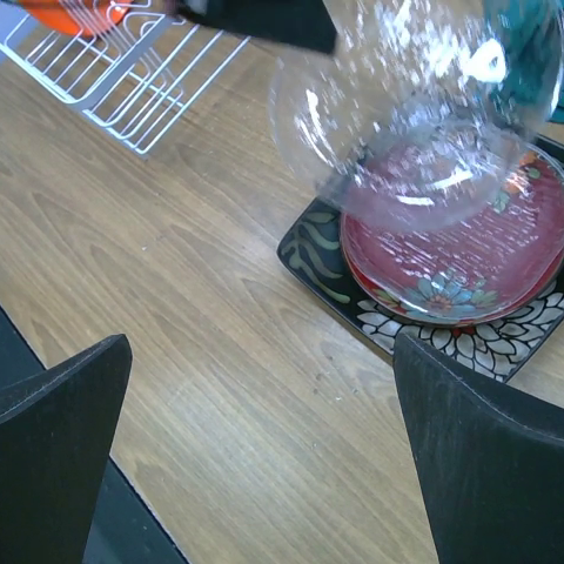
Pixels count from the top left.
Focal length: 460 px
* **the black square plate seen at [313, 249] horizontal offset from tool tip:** right by 1.4 inches
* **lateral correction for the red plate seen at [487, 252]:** right
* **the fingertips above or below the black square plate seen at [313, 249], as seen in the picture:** below
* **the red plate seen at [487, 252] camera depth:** 12.3 inches
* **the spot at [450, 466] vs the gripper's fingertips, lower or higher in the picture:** lower
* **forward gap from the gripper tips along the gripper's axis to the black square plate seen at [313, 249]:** 6.9 inches
